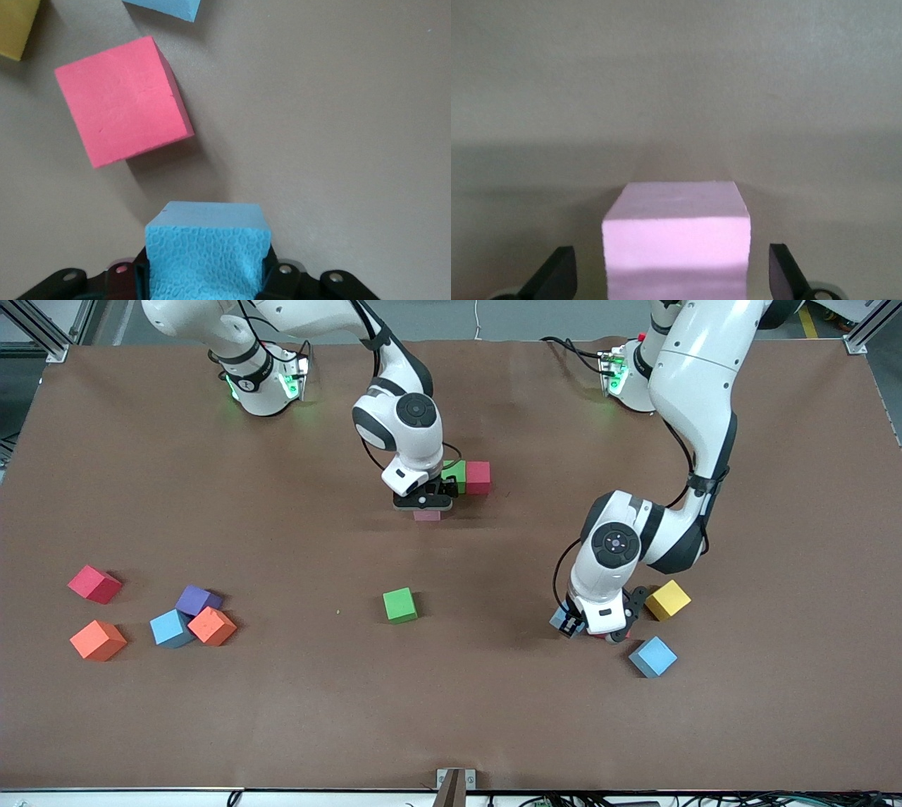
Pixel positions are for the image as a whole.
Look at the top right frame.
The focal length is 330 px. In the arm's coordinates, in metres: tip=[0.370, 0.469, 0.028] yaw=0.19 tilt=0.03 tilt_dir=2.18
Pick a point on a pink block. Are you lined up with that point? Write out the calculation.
Pink block: pixel (675, 262)
Spot straight below the gripper: (672, 251)
Gap right in the picture ≈ 0.004 m
Gap up in the picture ≈ 0.011 m (measured parallel to the ground, though from here the point appears below the landing spot)
Picture right, in the arm's axes = (cos(yaw), sin(yaw)) = (cos(0.19), sin(0.19)) = (0.982, 0.189)
Picture up, in the arm's axes = (-sin(yaw), cos(yaw)) = (-0.189, 0.982)
Move = gap right × picture right + gap up × picture up = 0.004 × (0.982, 0.189) + 0.011 × (-0.189, 0.982) = (0.002, 0.012) m
Target = tip + move = (0.370, 0.469) + (0.002, 0.012) = (0.372, 0.481) m
Distance to move = √(0.002² + 0.012²) = 0.012 m
Lined up (within 0.02 m)? 0.012 < 0.02, so yes
